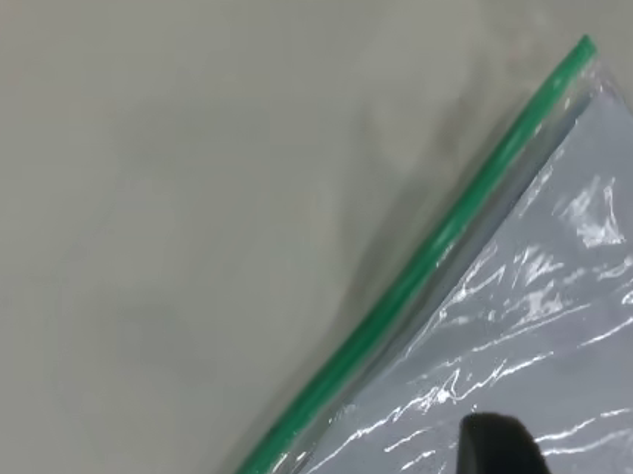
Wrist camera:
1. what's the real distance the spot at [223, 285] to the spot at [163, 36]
0.097 m
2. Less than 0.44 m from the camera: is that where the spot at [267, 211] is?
yes
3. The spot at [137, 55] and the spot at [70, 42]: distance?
0.025 m
